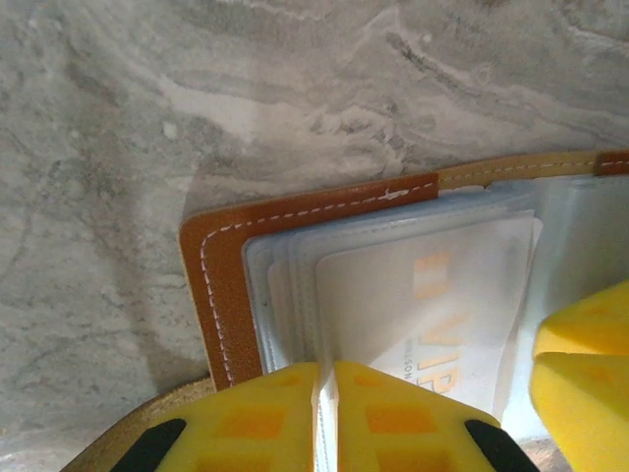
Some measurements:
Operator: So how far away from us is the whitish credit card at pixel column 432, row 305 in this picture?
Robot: 9.2 cm
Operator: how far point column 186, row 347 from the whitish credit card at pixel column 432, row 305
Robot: 5.8 cm
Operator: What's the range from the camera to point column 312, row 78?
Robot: 7.3 cm
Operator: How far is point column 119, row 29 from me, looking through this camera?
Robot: 6.0 cm
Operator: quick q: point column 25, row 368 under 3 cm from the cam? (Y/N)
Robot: N
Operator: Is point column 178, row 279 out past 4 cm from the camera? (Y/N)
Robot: Y
